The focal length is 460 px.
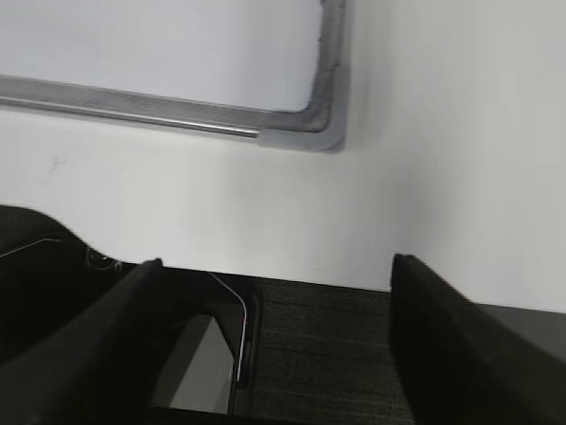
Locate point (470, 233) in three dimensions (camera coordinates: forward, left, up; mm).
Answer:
(263, -105, -12)

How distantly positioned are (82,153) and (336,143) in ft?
0.472

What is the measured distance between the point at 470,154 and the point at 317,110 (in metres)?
0.091

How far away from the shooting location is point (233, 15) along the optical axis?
0.828 feet

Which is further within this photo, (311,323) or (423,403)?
(311,323)

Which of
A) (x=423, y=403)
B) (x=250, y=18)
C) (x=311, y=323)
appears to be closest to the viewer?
(x=423, y=403)

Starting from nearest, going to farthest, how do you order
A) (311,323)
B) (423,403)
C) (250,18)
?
(423,403), (250,18), (311,323)

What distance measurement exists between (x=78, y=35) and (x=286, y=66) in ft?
0.380

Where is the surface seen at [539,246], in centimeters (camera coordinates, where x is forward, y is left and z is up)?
(26.4, -14.3, -1.9)

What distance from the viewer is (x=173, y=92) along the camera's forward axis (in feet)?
0.833

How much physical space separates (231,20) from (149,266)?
184mm

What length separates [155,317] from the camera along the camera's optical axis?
0.108 metres

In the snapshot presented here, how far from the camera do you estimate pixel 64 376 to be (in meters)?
0.072

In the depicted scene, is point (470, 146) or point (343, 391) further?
point (343, 391)

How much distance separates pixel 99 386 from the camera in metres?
0.080

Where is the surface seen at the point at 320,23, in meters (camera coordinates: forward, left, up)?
(0.252, -0.021, 0.104)

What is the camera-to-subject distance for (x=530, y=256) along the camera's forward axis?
0.264 meters

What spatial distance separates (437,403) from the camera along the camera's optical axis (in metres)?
0.092

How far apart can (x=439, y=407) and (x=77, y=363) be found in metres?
0.066

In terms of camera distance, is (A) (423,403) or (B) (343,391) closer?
(A) (423,403)

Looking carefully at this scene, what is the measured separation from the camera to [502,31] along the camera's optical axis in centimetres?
26.1

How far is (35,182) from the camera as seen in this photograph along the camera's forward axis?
0.264m

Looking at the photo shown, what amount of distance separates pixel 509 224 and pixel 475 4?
12.6cm
